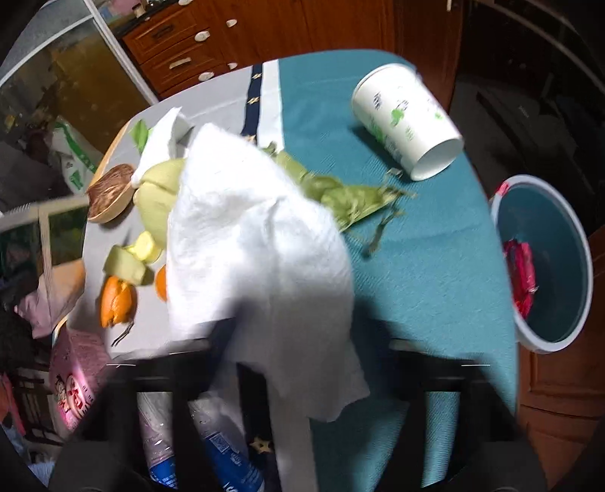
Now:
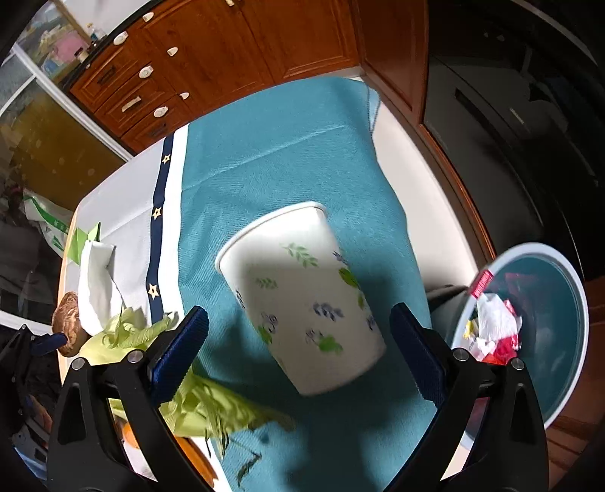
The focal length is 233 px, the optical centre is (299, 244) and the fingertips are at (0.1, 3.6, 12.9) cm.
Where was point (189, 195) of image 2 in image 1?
[289, 91]
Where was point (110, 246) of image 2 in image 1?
[189, 125]
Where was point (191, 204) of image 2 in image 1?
[291, 96]
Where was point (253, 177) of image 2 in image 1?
[344, 88]
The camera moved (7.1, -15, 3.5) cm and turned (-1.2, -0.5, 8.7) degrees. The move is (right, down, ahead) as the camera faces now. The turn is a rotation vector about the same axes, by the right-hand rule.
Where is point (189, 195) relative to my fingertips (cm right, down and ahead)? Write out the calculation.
Same point in image 1: (289, 91)
Lens distortion: too large to triangulate
Depth ≈ 21.7 cm
Right of the camera ≈ -11.4 cm
Down from the camera ≈ -5.1 cm
From the fingertips = (right, down, depth) − fingertips = (-11.4, -5.1, 21.7) − (0.1, 3.6, 12.9) = (-11.5, -8.7, 8.8) cm
Is that point where the fingertips would close? no
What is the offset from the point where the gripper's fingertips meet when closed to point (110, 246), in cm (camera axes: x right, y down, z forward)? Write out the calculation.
Same point in image 1: (189, 125)
Lens distortion: too large to triangulate
Depth ≈ 22.7 cm
Right of the camera ≈ -24.5 cm
Down from the camera ≈ 0.3 cm
From the fingertips = (right, down, depth) − fingertips = (-24.5, 0.3, 22.7) − (0.1, 3.6, 12.9) = (-24.6, -3.3, 9.8) cm
Is that point where the fingertips would close? no
